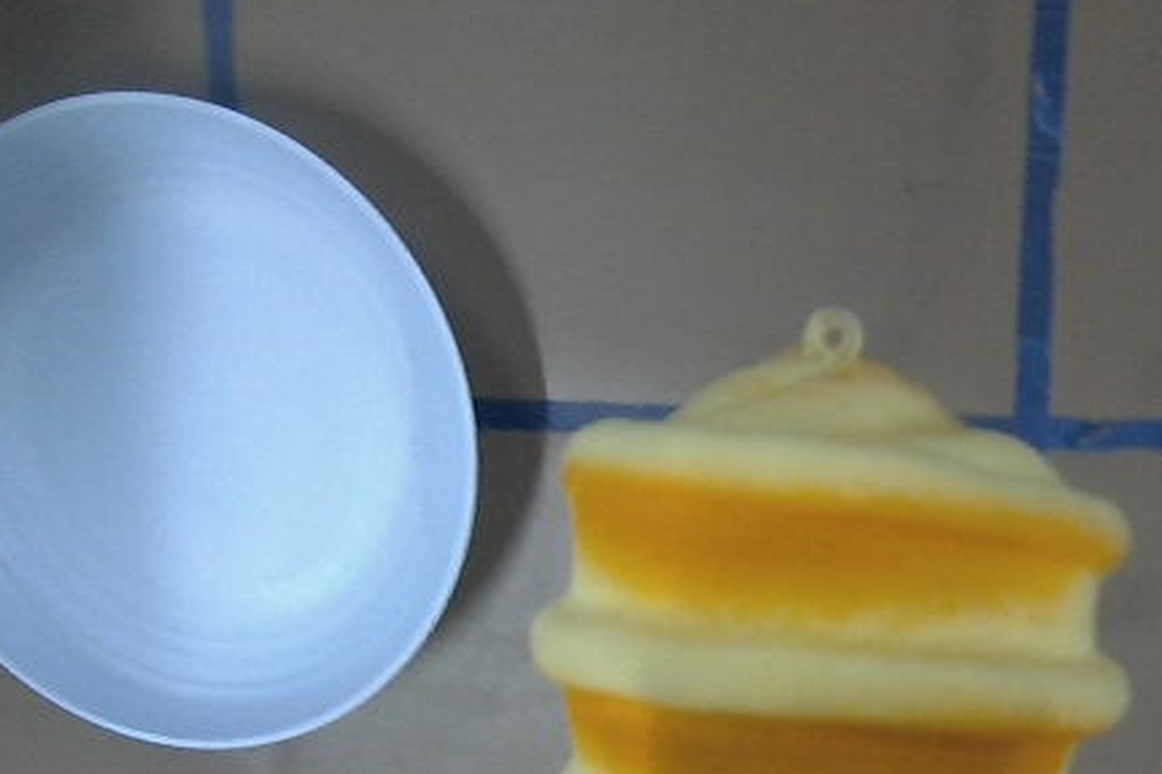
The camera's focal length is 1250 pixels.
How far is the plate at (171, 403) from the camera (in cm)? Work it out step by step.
Real size ≈ 20.0 cm
Edge pixels: (21, 118), (324, 723)
Size in the image = √((324 - 21)² + (723 - 118)²) = 677 px
Distance = focal length × real size / size in the image = 1250 × 20.0 / 677 = 36.9 cm
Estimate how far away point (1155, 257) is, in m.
0.353
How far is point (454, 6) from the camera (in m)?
0.366
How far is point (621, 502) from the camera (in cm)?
12.9
